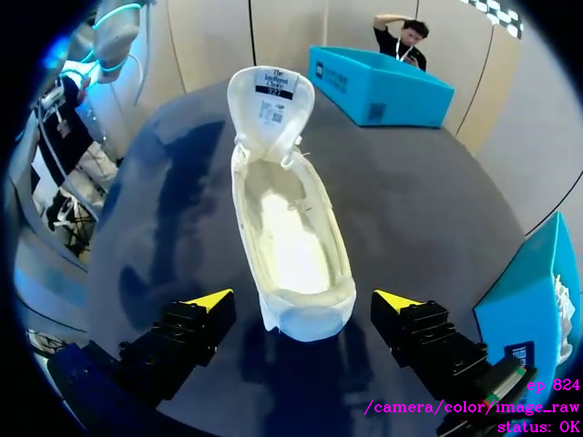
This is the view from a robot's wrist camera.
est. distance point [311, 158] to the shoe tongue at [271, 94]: 6.9 inches
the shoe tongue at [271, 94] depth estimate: 5.4 inches
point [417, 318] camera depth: 2.5 inches
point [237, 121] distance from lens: 5.6 inches
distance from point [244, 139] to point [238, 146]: 0.3 inches
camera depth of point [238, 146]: 6.3 inches
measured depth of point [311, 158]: 12.2 inches
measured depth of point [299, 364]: 6.2 inches
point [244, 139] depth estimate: 6.2 inches
